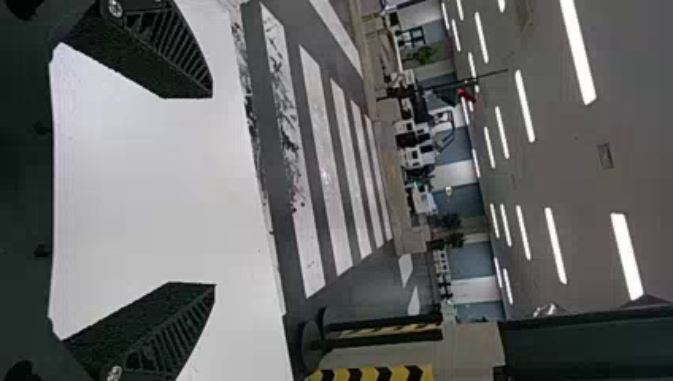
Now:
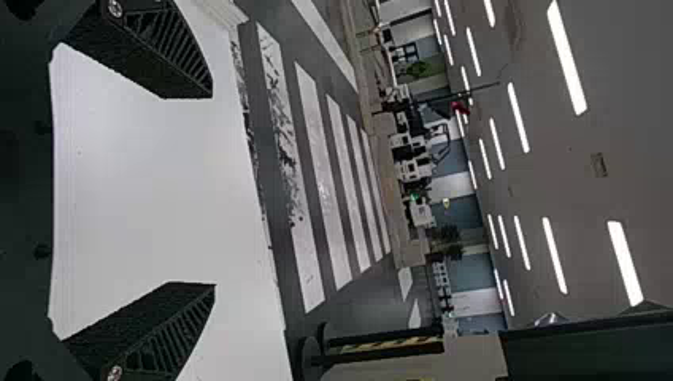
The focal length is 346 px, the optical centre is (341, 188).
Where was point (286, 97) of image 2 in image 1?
[289, 81]
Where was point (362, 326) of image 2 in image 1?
[362, 311]
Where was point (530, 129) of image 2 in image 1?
[537, 118]
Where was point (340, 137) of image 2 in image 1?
[344, 123]
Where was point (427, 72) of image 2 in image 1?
[434, 57]
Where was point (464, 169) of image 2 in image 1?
[468, 157]
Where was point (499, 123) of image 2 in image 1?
[504, 111]
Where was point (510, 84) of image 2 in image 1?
[518, 72]
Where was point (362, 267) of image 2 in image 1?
[363, 254]
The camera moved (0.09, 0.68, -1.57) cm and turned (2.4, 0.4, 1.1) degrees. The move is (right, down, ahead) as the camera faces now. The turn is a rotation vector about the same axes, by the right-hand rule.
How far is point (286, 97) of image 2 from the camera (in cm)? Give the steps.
Same point in image 1: (289, 81)
Lens distortion: small
Corrected for the turn = (289, 81) rotated by (-2.4, -0.4, -1.1) degrees = (285, 98)
Disparity in x = 285 − 286 = -1 px, too small to triangulate
Depth ≈ 297.0 cm
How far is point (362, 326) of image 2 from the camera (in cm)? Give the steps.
Same point in image 1: (362, 311)
Lens distortion: small
Corrected for the turn = (362, 311) rotated by (-2.4, -0.4, -1.1) degrees = (362, 327)
Disparity in y = 327 − 326 = 1 px, too small to triangulate
Depth ≈ 363.5 cm
